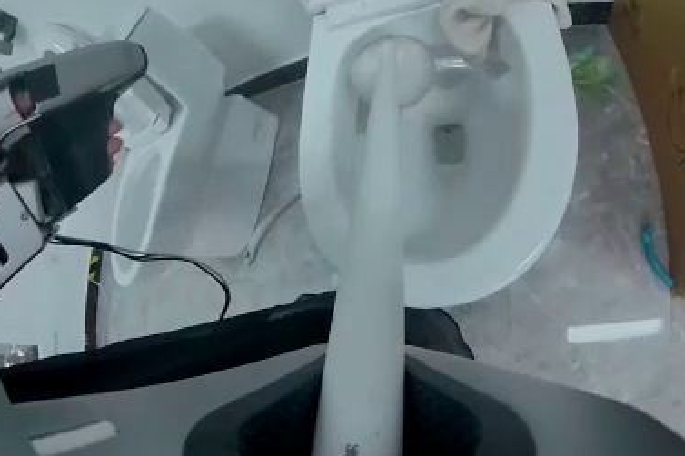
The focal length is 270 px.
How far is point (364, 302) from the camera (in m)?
0.095
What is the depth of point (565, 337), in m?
0.513
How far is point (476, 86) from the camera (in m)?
0.460
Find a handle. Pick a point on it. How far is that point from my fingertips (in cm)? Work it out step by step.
Where the fingertips would meet: at (348, 335), depth ≈ 10.7 cm
Handle: at (364, 333), depth ≈ 8.9 cm
Ahead = object depth − fingertip depth = 8.9 − 10.7 = -1.8 cm
Right of the fingertips ≈ 0.7 cm
Down from the fingertips ≈ -1.0 cm
Distance = √(ahead² + right² + down²) = √((-1.8)² + 0.7² + (-1.0)²) = 2.2 cm
